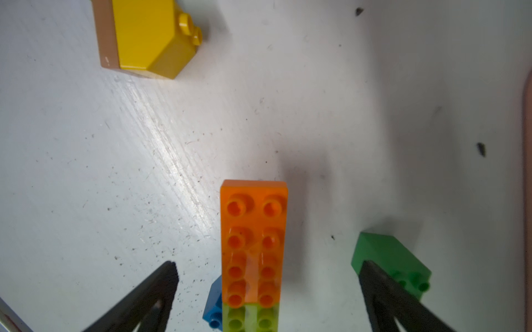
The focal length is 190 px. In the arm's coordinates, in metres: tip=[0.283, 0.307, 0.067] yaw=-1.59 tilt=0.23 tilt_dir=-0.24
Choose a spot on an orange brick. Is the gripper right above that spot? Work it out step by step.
Orange brick: pixel (253, 230)
Spot straight below the gripper: (267, 270)
Gap right in the image ≈ -0.007 m
Gap up in the image ≈ 0.021 m
Image right, in the arm's axes = (cos(yaw), sin(yaw)) = (cos(-1.59), sin(-1.59)) = (-0.019, -1.000)
Image up, in the arm's axes = (-sin(yaw), cos(yaw)) = (1.000, -0.019)
Move = gap right × image right + gap up × image up = -0.007 × (-0.019, -1.000) + 0.021 × (1.000, -0.019) = (0.021, 0.007) m
Goal = tip + move = (0.283, 0.307) + (0.021, 0.007) = (0.304, 0.314) m
Length of the move = √(0.021² + 0.007²) = 0.022 m
Lined up (within 0.02 m)? 0.022 ≥ 0.02, so no
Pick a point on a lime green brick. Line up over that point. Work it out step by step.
Lime green brick: pixel (250, 317)
Spot straight below the gripper: (267, 270)
Gap right in the image ≈ -0.009 m
Gap up in the image ≈ -0.032 m
Image right, in the arm's axes = (cos(yaw), sin(yaw)) = (cos(-1.59), sin(-1.59)) = (-0.019, -1.000)
Image up, in the arm's axes = (-sin(yaw), cos(yaw)) = (1.000, -0.019)
Move = gap right × image right + gap up × image up = -0.009 × (-0.019, -1.000) + (-0.032) × (1.000, -0.019) = (-0.032, 0.010) m
Goal = tip + move = (0.283, 0.307) + (-0.032, 0.010) = (0.251, 0.317) m
Length of the move = √((-0.032)² + 0.010²) = 0.034 m
Lined up to begin with (within 0.02 m)? 0.034 ≥ 0.02, so no
